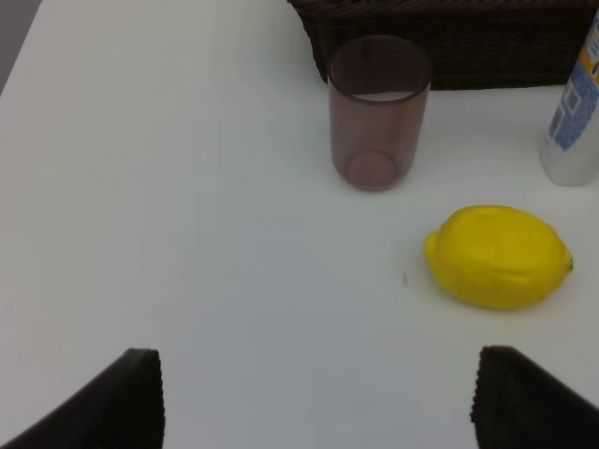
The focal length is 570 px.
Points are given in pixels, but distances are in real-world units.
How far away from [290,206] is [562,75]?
265 mm

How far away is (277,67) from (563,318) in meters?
0.325

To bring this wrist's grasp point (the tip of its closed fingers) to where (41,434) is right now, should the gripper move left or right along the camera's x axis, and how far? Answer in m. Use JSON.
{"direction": "left", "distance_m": 0.043}

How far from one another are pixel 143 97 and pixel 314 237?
8.33 inches

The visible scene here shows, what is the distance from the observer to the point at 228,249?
1.381ft

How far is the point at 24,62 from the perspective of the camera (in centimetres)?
53.7

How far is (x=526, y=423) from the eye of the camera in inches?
3.87

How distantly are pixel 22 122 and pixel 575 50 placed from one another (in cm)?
46.7

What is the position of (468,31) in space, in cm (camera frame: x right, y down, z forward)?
(12.7, -15.3, 44.4)

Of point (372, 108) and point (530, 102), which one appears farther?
point (530, 102)

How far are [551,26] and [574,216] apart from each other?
148mm

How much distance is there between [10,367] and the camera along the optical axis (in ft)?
1.218

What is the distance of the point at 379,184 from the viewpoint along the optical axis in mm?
438

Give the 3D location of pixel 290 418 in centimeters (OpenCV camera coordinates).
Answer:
(-0.9, 11.7, 35.1)

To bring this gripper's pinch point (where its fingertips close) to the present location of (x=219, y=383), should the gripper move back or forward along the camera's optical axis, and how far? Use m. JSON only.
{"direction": "forward", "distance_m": 0.240}

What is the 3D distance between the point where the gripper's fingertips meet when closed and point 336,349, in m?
0.258

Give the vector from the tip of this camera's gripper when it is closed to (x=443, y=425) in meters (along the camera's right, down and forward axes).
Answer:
(0.081, 0.090, 0.226)

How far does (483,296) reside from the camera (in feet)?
1.212

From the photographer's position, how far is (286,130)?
487mm

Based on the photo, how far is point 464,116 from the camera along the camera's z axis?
1.626 ft

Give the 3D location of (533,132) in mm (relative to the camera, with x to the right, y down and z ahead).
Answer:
(194, -81, 484)

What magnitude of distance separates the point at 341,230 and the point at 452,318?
0.338 ft

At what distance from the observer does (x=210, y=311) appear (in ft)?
1.288
